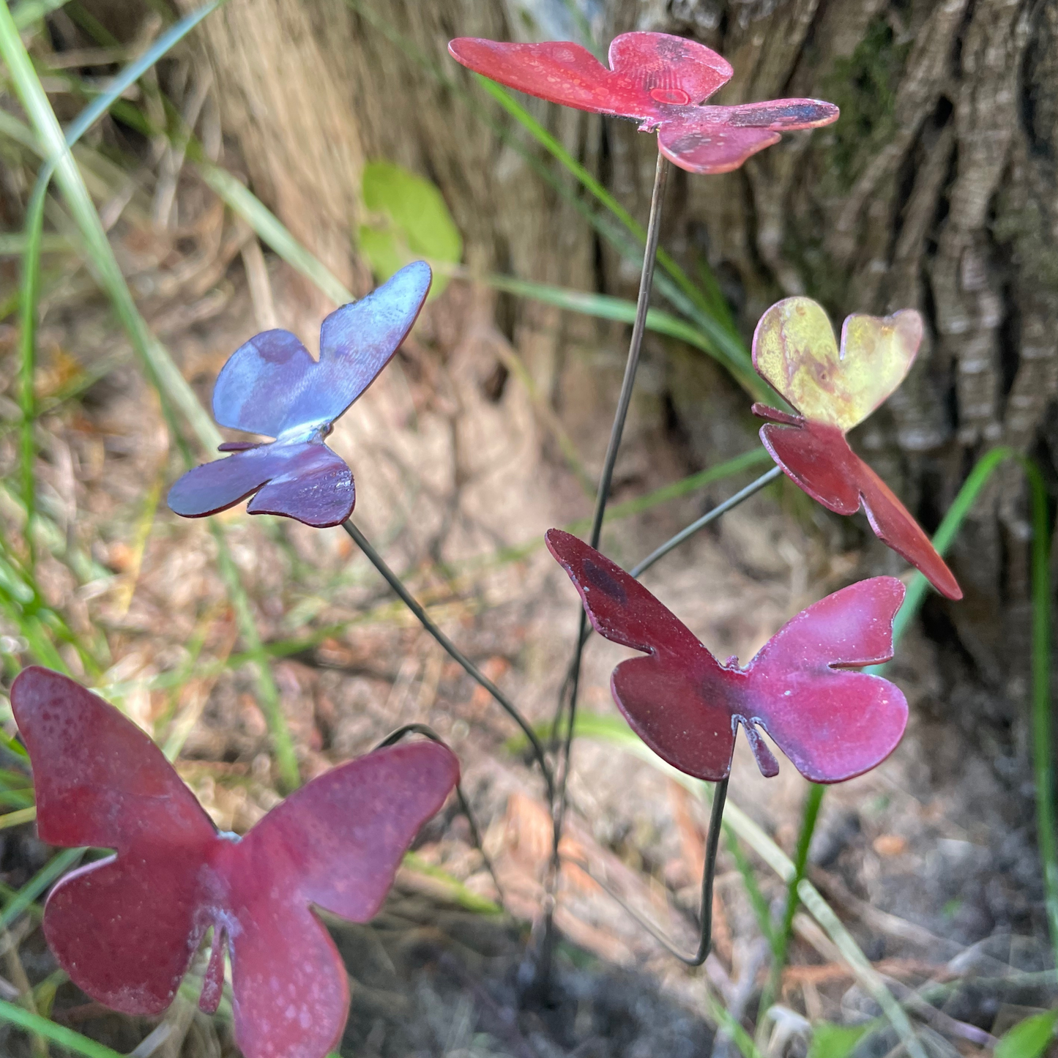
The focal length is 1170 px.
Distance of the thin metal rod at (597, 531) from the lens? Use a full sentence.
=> The range from the camera to the thin metal rod at (597, 531) is 0.265 meters.
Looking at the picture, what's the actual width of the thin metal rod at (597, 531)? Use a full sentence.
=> For the thin metal rod at (597, 531), the width is 0.002 meters.
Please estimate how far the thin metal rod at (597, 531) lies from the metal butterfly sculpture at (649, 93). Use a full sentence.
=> Measured point to point, the thin metal rod at (597, 531) and the metal butterfly sculpture at (649, 93) are 0.093 meters apart.
